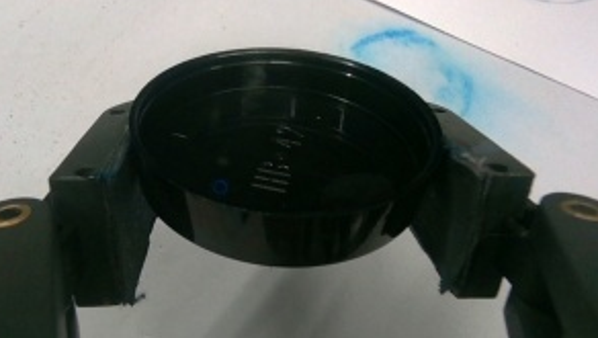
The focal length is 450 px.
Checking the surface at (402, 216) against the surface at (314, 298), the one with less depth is the surface at (402, 216).
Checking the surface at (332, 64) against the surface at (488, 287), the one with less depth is the surface at (488, 287).
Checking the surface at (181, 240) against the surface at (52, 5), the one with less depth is the surface at (181, 240).
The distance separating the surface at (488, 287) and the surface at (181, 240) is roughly 9.5 centimetres.
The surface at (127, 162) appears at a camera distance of 6.9 centimetres.
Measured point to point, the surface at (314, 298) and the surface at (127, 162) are 7.9 centimetres apart.
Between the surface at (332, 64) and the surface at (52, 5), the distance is 16.8 centimetres.
